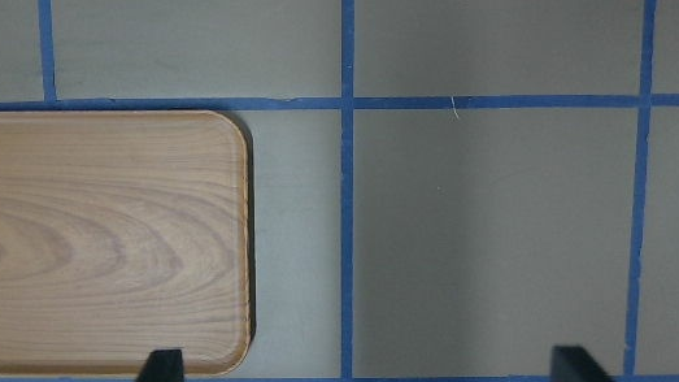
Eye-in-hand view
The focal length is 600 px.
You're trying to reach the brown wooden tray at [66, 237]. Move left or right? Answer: left
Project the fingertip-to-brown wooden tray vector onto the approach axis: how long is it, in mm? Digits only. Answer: 336
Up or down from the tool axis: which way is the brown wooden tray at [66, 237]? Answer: down
